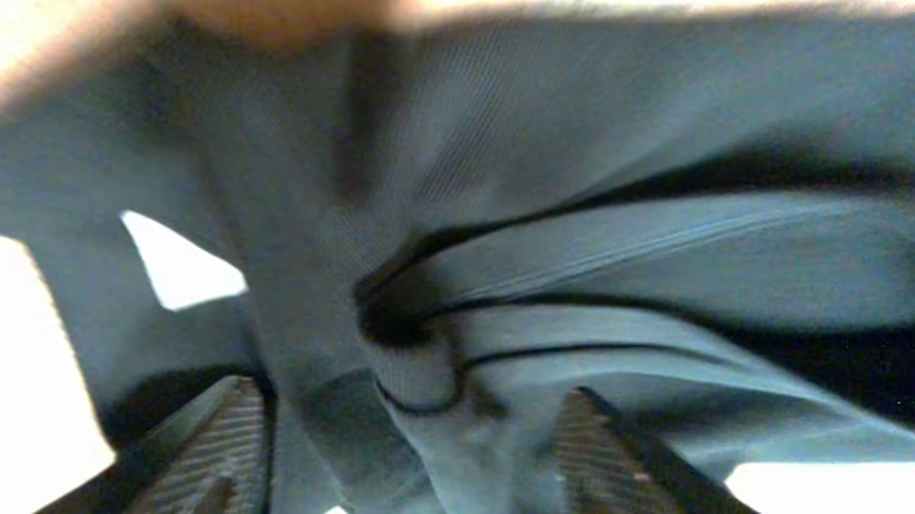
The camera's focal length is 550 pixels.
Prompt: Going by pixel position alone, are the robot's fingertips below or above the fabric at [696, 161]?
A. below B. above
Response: A

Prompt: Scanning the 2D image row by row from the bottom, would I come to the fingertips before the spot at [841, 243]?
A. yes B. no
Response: A

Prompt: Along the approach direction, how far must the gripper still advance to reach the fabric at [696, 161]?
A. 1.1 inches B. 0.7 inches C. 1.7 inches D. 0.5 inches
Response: A

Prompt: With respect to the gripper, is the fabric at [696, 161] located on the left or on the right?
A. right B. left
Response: A

